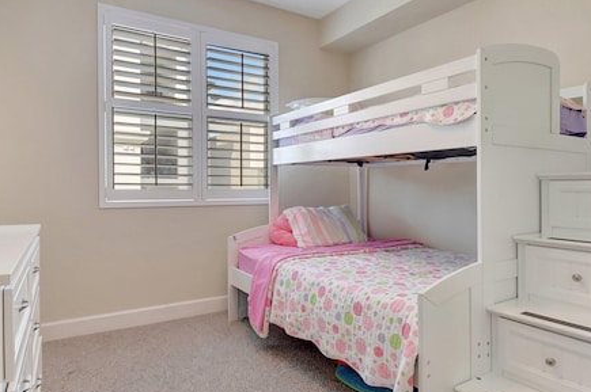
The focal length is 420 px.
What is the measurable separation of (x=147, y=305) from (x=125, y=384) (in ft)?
3.08

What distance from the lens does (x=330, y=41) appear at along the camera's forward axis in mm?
3741

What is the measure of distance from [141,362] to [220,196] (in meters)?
1.36

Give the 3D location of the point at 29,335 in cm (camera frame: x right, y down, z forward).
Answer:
(-87, 46, 143)

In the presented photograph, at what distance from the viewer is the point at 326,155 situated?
273 cm

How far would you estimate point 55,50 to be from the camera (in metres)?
2.77

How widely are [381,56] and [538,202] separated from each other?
89.0 inches

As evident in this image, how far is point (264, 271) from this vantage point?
2.71 metres

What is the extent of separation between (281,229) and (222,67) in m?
1.41

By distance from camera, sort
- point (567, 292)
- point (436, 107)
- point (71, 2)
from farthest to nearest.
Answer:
point (71, 2), point (436, 107), point (567, 292)

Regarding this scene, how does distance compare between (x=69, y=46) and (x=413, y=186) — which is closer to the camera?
(x=69, y=46)

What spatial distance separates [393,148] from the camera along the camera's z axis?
2.20 metres

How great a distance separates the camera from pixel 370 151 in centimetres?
236

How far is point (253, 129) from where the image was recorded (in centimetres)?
358

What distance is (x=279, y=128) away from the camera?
138 inches

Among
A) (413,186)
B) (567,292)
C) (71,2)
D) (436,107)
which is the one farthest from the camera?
(413,186)

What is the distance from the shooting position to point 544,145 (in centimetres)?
185

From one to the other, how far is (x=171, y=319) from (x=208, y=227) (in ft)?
2.38

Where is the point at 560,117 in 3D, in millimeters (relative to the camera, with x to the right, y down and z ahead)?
(1301, -390, 2032)

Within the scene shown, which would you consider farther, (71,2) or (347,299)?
(71,2)

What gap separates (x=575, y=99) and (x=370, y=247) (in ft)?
5.05

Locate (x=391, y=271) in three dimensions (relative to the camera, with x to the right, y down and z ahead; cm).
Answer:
(52, 41, 232)

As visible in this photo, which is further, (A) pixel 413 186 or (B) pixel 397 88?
(A) pixel 413 186
